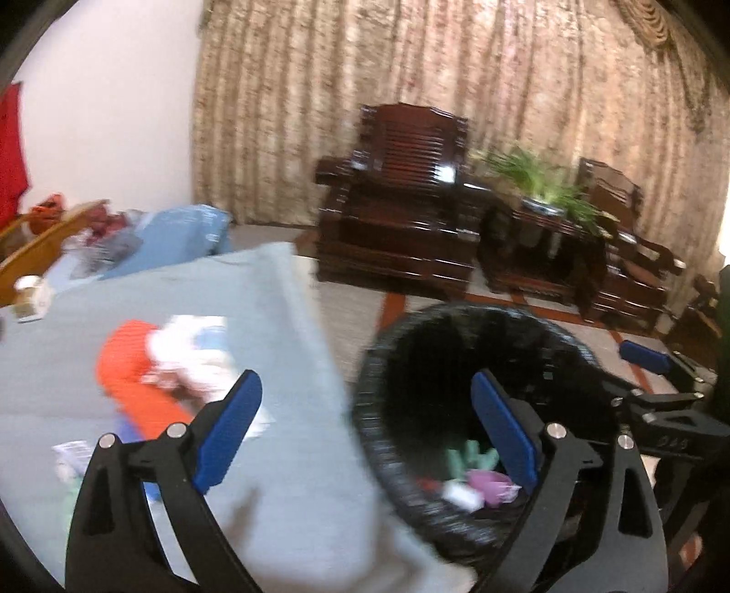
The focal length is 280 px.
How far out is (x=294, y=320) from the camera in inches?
12.57

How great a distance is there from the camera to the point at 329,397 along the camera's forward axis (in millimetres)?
245

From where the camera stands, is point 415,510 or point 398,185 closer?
point 415,510

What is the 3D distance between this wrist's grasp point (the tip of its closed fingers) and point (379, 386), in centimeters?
13.2

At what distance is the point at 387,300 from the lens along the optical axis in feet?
4.39

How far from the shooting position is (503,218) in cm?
143.9

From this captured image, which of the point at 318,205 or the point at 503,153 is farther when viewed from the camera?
the point at 318,205

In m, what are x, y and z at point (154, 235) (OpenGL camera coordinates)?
(-0.605, 0.182, -0.616)

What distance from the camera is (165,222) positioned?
0.70m

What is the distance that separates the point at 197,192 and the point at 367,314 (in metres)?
2.09

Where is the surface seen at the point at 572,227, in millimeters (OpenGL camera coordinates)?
(1153, 404, -1229)

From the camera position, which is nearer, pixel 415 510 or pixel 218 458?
pixel 218 458

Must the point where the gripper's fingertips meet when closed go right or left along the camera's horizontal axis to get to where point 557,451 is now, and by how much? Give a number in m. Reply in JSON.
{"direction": "right", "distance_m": 0.052}

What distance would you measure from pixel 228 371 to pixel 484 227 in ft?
6.24

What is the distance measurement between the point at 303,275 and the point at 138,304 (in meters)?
0.30

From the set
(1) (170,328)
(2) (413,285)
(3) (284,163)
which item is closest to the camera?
(1) (170,328)

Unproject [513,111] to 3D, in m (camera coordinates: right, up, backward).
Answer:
(1.000, 1.282, -1.402)

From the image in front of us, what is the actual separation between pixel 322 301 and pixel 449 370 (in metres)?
0.97

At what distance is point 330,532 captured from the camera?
149 mm

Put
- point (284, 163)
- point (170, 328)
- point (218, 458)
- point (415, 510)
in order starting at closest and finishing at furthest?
point (218, 458), point (415, 510), point (170, 328), point (284, 163)

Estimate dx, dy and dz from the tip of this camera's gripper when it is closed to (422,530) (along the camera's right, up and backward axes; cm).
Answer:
(3.8, -12.1, -0.9)

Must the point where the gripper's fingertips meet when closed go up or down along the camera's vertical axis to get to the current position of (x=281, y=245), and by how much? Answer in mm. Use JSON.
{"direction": "up", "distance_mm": 133}

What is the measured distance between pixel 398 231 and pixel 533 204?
31.81 inches

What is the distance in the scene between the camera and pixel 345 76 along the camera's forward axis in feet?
5.00

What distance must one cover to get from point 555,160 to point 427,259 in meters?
1.37

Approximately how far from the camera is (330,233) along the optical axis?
4.317ft

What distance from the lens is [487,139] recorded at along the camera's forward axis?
154.8 cm
